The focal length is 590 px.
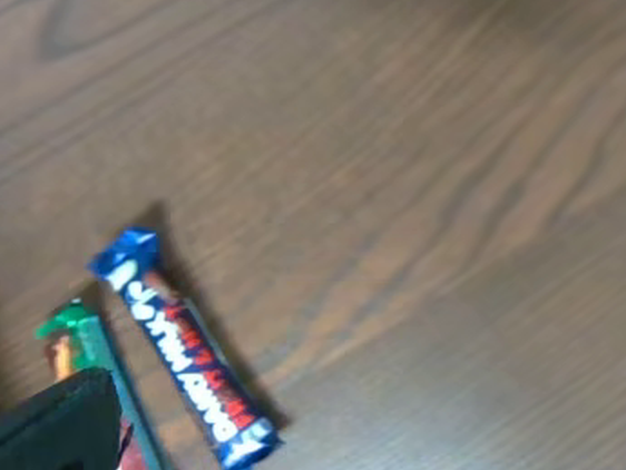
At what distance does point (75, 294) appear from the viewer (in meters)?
0.37

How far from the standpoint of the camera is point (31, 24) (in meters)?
0.40

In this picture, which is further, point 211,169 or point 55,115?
point 55,115

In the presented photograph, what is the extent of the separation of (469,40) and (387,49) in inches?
1.82

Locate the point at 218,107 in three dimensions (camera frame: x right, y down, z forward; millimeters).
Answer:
(-54, -75, 353)

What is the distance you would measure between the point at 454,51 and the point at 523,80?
4.2cm

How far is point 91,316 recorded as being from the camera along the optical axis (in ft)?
1.15

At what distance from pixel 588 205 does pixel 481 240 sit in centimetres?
5.8

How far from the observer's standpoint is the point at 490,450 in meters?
0.29

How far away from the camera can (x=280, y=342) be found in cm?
33.0

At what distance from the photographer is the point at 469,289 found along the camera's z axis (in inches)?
11.90

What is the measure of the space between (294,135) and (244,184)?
0.132ft

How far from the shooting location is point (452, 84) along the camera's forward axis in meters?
0.31

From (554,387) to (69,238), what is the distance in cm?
28.8

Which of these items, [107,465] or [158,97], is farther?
[158,97]

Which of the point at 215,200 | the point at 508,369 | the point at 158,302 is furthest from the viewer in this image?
the point at 215,200

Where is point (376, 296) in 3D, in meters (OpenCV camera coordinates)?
(0.035, 0.033, 0.316)

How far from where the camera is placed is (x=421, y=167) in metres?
0.31

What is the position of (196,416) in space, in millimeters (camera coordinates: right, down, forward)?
(-57, 92, 318)

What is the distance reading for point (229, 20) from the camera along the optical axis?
1.167ft

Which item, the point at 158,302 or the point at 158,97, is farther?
the point at 158,97

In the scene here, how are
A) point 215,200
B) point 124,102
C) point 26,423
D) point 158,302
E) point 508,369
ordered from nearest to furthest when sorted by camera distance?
point 26,423 < point 508,369 < point 158,302 < point 215,200 < point 124,102

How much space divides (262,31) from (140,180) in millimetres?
114
